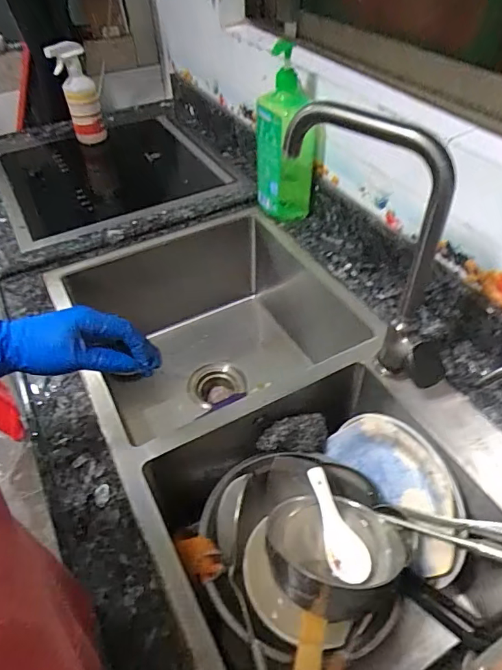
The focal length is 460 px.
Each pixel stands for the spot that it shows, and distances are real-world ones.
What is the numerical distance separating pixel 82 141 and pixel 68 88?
0.12m

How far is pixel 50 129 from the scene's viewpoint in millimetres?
1116

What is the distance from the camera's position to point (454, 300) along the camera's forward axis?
0.65m

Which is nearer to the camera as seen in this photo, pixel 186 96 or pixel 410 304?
pixel 410 304

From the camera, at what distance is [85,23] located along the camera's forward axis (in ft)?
3.62

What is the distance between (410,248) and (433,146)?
268mm

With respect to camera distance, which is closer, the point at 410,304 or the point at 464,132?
the point at 410,304

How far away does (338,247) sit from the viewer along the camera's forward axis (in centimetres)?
80.5

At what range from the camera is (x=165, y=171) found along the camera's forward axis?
3.440ft

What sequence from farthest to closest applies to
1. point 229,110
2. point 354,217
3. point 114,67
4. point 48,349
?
point 114,67 > point 229,110 > point 354,217 > point 48,349

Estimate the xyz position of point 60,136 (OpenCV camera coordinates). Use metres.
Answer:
(-0.452, -0.472, 1.096)

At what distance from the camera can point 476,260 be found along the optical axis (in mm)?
606

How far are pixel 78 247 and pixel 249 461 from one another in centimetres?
46.5

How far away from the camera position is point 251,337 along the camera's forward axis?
0.93 meters

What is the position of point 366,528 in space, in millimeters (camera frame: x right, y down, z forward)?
(134, 225, 537)

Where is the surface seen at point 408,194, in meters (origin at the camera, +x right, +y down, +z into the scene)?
(0.228, -0.203, 0.667)

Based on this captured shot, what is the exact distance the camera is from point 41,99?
3.670 ft

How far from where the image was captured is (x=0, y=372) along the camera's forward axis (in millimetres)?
400

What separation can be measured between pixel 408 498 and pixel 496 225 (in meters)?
0.35

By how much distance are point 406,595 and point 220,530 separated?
8.79 inches

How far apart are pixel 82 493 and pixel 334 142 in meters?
0.61

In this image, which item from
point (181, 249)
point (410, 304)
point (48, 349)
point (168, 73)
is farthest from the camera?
point (168, 73)
